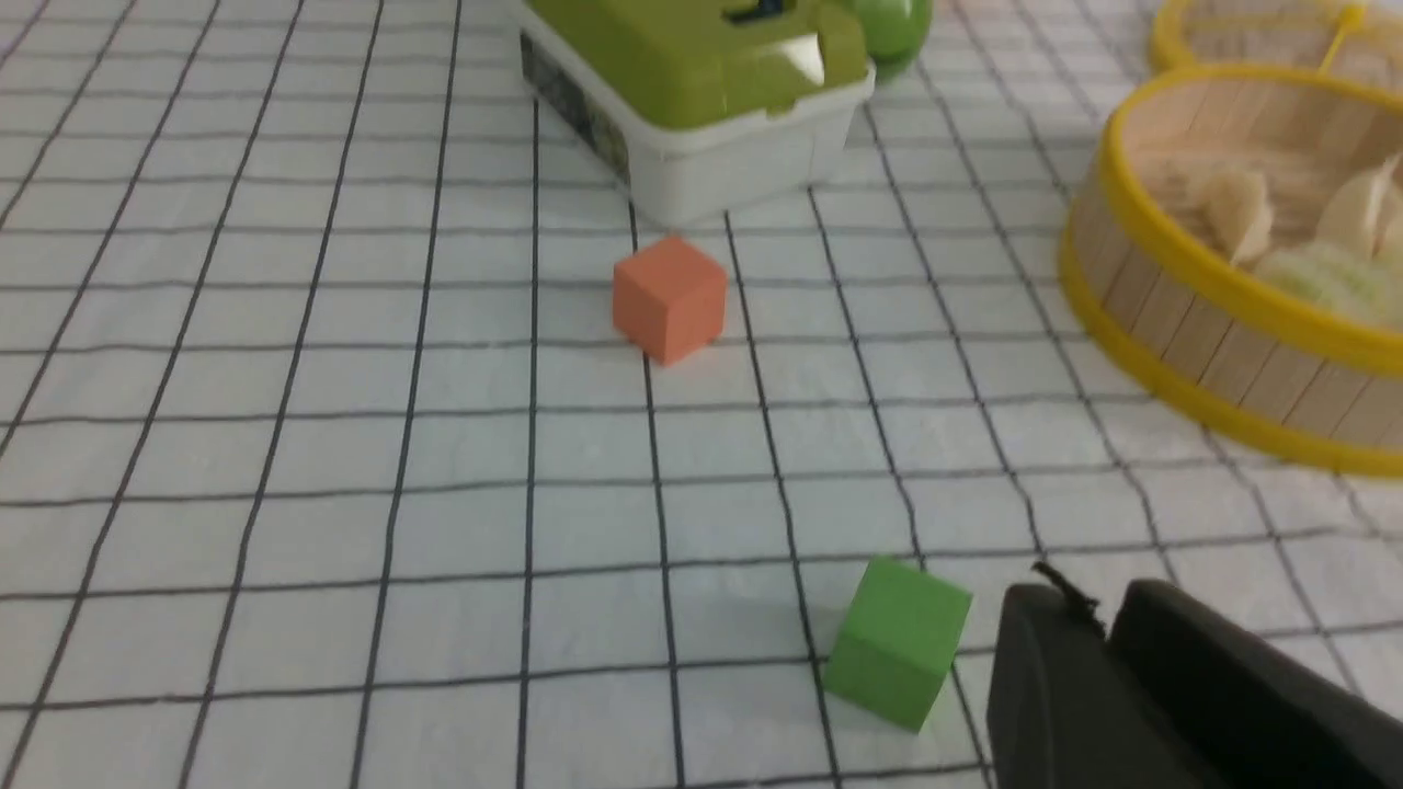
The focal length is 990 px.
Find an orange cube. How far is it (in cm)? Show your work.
Pixel: (670, 281)
Edges: (617, 327), (723, 270)
Apparent span = sqrt((723 - 617)^2 + (327 - 270)^2) = 120 px
True span ≈ 5.3 cm
Distance = focal length * true span / apparent span = 990 * 5.3 / 120 = 43.7 cm
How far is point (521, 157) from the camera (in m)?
0.53
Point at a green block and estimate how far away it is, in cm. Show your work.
Pixel: (903, 626)
Edges: (868, 710), (927, 574)
Apparent span = sqrt((927 - 868)^2 + (710 - 574)^2) = 148 px
True span ≈ 4.8 cm
Distance = focal length * true span / apparent span = 990 * 4.8 / 148 = 32.1 cm
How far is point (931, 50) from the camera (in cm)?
66.1
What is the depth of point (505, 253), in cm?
47.3
